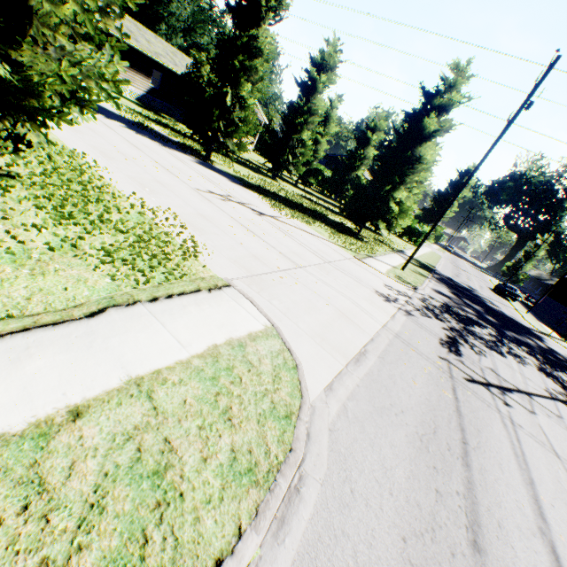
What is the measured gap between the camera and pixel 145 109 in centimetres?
2725

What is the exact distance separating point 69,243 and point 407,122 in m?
20.7

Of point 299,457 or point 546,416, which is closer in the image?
point 299,457

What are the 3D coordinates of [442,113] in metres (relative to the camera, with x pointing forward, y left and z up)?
(18.50, -10.38, 11.07)

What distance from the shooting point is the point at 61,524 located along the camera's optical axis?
2.08m

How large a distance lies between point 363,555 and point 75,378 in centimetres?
355

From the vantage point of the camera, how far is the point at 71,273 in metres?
4.42

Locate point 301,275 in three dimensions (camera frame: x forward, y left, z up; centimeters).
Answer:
(895, -57, 24)

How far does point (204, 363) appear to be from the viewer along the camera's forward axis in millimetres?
3992

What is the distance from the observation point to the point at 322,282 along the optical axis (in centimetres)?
927

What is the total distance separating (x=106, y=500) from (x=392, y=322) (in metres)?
8.41

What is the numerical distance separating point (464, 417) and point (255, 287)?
5.50 metres

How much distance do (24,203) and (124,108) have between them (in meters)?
21.2

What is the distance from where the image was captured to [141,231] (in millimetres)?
6586

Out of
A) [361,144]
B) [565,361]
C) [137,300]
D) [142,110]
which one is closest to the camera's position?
[137,300]

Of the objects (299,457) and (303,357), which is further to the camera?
(303,357)

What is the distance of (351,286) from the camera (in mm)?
10234

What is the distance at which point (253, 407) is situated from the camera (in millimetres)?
3748

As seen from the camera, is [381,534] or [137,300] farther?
[137,300]

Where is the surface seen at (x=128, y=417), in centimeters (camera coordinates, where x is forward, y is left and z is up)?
(292, 160, -138)

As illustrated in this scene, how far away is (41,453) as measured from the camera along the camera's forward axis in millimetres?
2367

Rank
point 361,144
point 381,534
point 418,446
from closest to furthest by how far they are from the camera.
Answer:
1. point 381,534
2. point 418,446
3. point 361,144

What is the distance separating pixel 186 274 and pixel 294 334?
8.36ft
